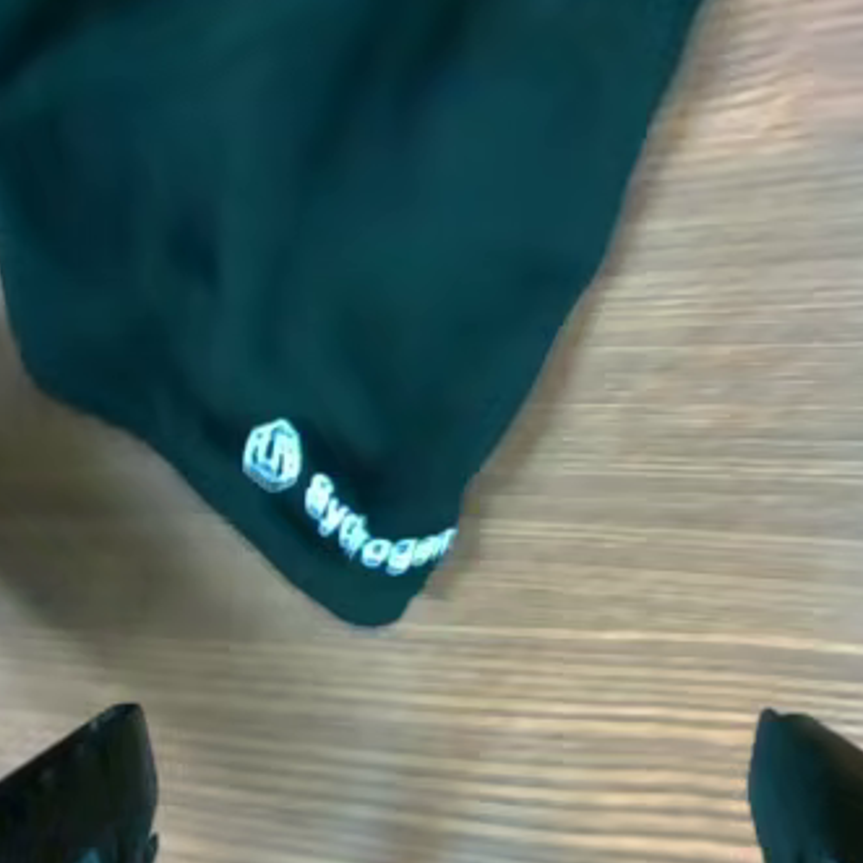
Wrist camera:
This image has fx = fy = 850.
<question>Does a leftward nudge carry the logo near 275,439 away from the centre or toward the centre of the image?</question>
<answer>Away from the centre</answer>
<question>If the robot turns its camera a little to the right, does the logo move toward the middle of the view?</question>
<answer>No</answer>
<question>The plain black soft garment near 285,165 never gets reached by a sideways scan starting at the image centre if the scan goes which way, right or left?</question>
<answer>Right</answer>
